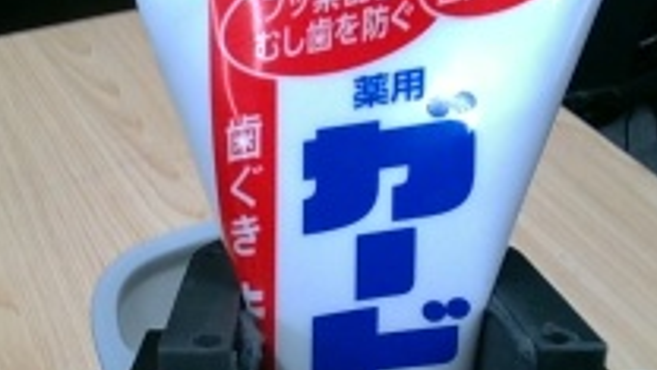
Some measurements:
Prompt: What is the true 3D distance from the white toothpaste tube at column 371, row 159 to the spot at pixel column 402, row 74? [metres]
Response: around 0.009 m

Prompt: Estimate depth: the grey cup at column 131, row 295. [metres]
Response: around 0.185 m

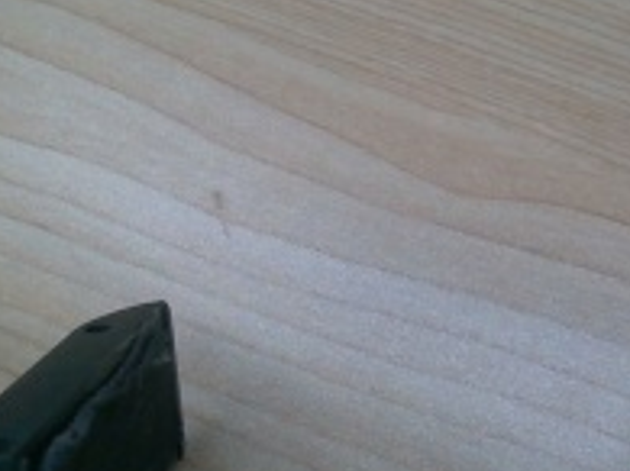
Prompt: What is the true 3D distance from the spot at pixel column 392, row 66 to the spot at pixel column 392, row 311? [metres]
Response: around 0.054 m

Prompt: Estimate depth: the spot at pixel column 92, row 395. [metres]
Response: around 0.070 m

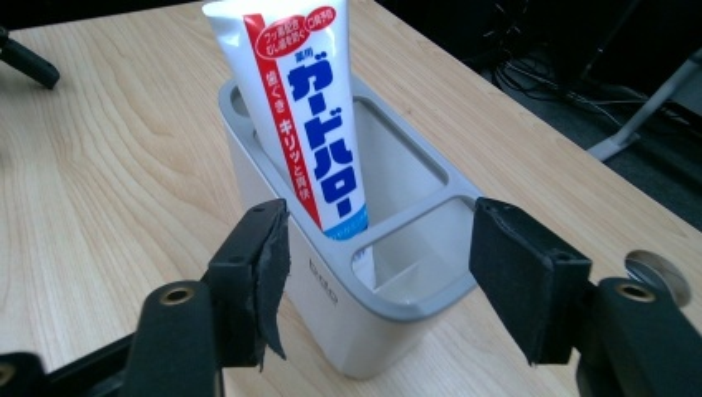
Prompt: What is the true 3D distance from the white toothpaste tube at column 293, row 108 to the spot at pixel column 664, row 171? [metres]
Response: around 1.893 m

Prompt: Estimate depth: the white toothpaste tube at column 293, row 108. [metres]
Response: around 0.146 m

